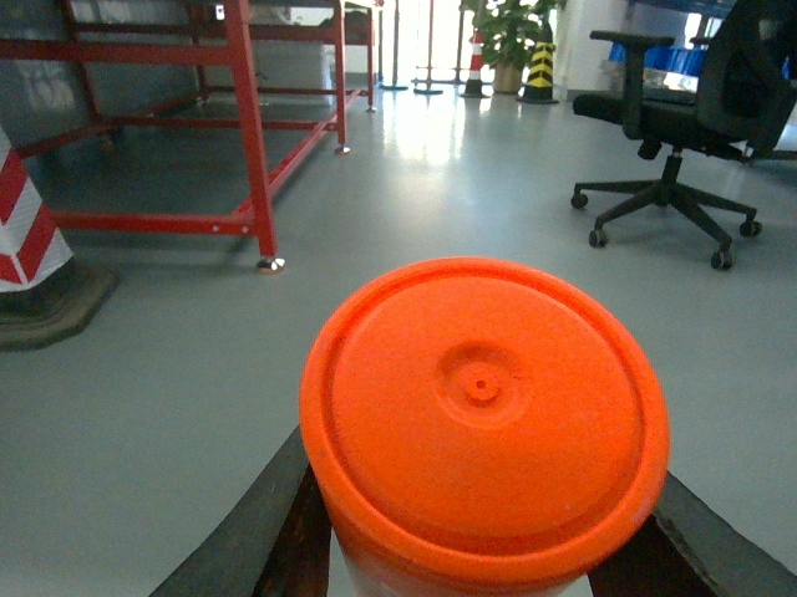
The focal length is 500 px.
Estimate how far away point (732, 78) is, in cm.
137.5
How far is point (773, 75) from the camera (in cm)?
134.0
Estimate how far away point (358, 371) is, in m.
0.066
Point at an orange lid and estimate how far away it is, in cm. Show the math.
Position in the image: (482, 417)
Edge pixels: (300, 427), (668, 427)
Size in pixels = 668 - 300 = 368 px
True size ≈ 4.7 cm
Distance = focal length × true size / size in pixels = 500 × 4.7 / 368 = 6.4 cm
